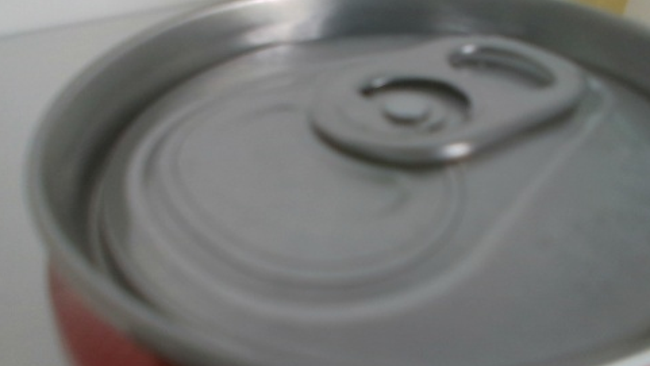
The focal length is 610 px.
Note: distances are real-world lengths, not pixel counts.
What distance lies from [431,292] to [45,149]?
153mm

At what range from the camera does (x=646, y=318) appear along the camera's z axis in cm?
18.7

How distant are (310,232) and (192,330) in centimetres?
5.1

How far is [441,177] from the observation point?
21.6 centimetres

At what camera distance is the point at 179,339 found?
0.129 metres

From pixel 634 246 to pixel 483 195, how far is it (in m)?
0.053

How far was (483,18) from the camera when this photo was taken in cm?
23.7

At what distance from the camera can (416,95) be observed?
0.228 metres

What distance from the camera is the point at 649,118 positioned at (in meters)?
0.197

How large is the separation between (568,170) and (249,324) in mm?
120

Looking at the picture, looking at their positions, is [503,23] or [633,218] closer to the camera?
[633,218]

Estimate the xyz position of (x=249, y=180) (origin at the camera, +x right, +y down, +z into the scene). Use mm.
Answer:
(-25, -1, 205)

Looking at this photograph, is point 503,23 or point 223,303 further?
point 503,23

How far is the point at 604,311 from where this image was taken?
18.7cm

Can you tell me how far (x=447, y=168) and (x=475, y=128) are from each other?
18mm

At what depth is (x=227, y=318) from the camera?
169 millimetres

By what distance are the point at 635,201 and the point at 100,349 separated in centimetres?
17.5

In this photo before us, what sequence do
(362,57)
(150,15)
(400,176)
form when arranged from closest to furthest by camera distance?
(400,176), (362,57), (150,15)

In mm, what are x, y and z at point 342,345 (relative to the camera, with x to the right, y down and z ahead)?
(5, 44, 167)

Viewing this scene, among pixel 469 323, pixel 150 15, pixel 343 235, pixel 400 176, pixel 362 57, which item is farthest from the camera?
pixel 150 15

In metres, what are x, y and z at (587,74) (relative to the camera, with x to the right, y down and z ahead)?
(0.088, -0.036, 0.200)

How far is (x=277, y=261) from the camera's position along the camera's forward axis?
0.183 meters

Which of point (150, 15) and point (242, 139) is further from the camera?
point (150, 15)
